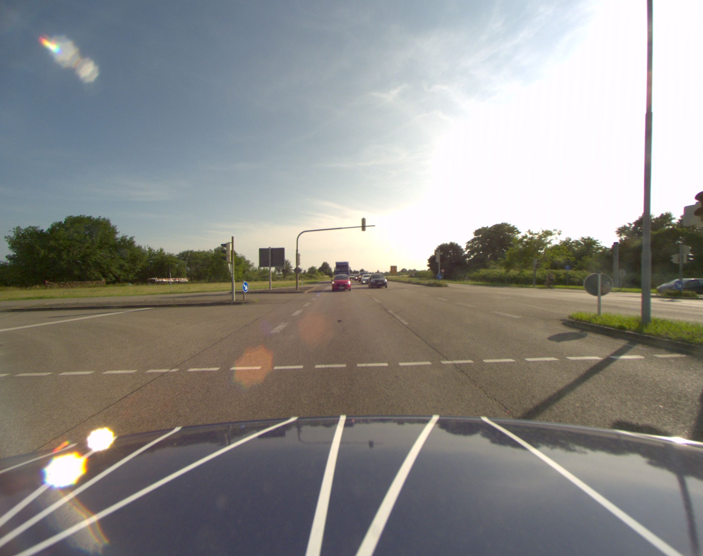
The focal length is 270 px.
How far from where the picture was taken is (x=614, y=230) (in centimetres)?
5960

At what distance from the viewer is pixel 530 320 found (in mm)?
8729

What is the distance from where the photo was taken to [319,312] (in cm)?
1198

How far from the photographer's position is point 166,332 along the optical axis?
27.7ft

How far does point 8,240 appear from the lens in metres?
48.7

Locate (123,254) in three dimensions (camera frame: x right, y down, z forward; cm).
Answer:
(-5254, -551, 6190)

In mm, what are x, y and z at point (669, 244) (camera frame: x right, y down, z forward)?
(49097, -5194, 43880)

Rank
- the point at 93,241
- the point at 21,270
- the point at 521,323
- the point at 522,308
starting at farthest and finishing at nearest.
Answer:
the point at 93,241
the point at 21,270
the point at 522,308
the point at 521,323

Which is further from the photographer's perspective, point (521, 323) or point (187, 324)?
point (187, 324)

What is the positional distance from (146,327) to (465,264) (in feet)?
261

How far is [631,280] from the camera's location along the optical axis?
42.0m

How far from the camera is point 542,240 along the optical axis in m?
39.1

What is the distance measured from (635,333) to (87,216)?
3203 inches

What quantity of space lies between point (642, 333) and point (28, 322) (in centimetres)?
2045

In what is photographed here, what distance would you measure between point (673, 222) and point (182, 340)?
3169 inches

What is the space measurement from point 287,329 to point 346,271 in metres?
43.2

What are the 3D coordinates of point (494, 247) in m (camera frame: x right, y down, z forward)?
(41.59, -8.90, 81.05)

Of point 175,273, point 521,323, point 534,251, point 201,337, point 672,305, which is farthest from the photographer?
point 175,273

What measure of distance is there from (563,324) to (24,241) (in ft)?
261

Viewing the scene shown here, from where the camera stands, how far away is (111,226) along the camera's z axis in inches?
2342

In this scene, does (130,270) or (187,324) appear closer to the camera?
(187,324)

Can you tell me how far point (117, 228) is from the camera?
63298 mm

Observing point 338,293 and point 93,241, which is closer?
point 338,293
